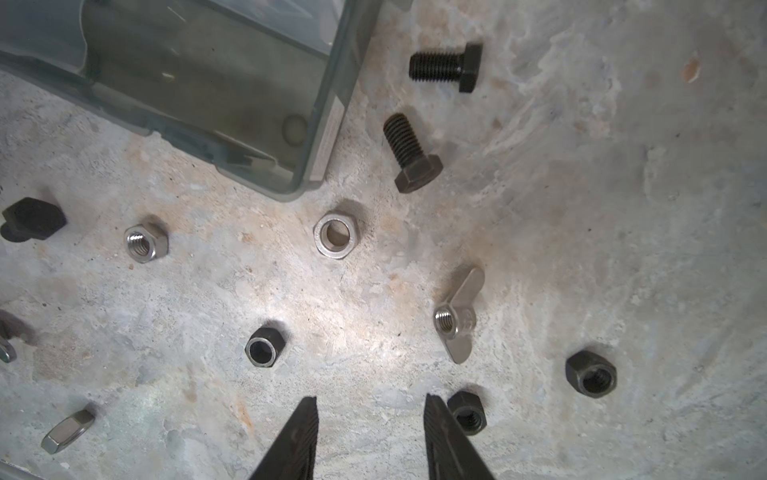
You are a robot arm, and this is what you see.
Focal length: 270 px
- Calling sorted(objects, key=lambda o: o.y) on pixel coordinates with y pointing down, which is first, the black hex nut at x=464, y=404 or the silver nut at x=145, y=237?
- The silver nut
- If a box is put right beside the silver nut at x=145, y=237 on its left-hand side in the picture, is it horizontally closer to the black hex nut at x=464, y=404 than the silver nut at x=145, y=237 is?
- No
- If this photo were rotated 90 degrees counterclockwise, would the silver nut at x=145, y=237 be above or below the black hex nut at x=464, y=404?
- Below
